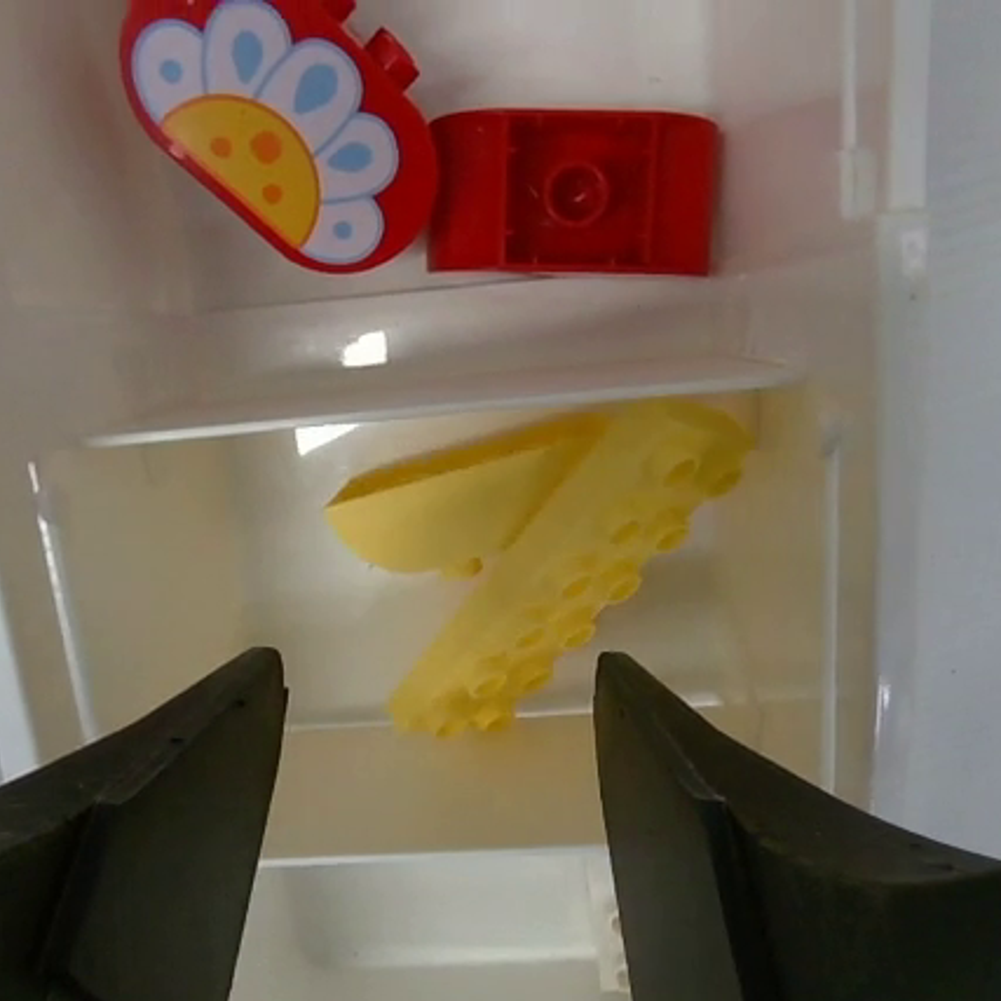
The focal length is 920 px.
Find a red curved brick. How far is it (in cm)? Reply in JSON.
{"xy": [573, 193], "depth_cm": 19.0}
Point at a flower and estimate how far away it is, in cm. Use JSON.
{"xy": [275, 130], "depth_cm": 16.9}
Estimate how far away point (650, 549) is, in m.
0.189
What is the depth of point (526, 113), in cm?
18.2
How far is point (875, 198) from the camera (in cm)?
12.6
